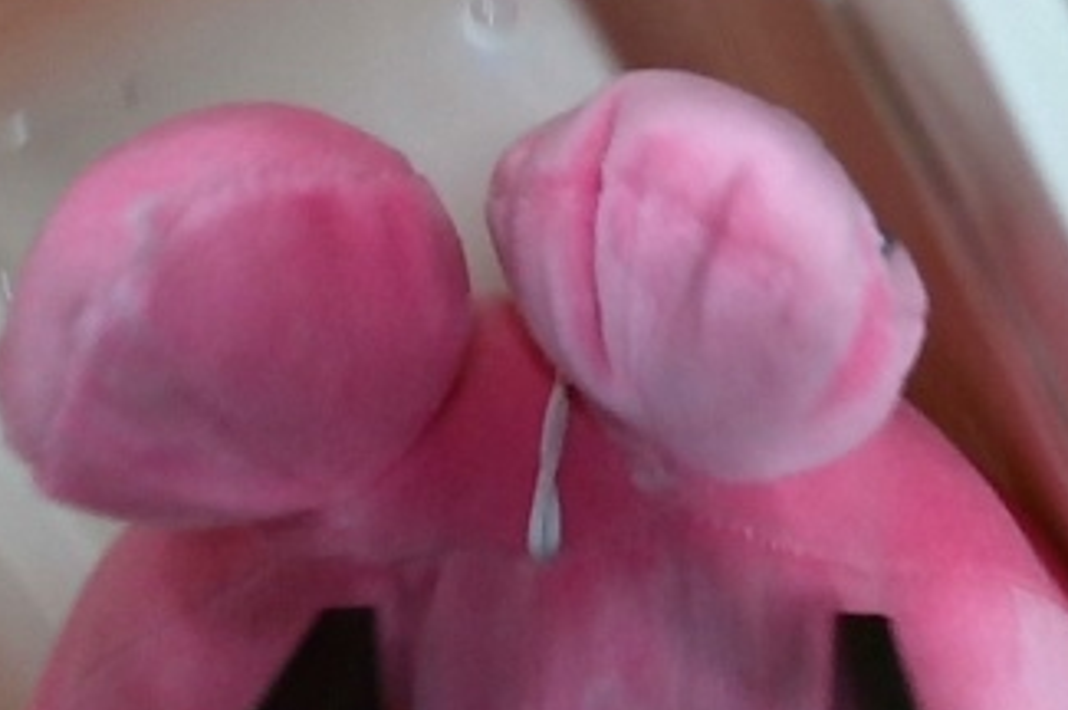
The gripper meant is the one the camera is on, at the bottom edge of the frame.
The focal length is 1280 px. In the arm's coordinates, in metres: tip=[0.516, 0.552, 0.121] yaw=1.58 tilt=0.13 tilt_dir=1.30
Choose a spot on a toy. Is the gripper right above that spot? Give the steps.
Toy: at (606, 491)
Where the gripper would land: (614, 681)
Gap right in the image ≈ 0.000 m
Gap up in the image ≈ 0.024 m
Image right, in the arm's axes = (cos(yaw), sin(yaw)) = (cos(1.58), sin(1.58)) = (-0.009, 1.000)
Image up, in the arm's axes = (-sin(yaw), cos(yaw)) = (-1.000, -0.009)
Move = gap right × image right + gap up × image up = 0.000 × (-0.009, 1.000) + 0.024 × (-1.000, -0.009) = (-0.024, 0.000) m
New position = tip + move = (0.516, 0.552) + (-0.024, 0.000) = (0.492, 0.552) m
Distance to move = √((-0.024)² + 0.000²) = 0.024 m
Lined up (within 0.02 m)? 0.024 ≥ 0.02, so no
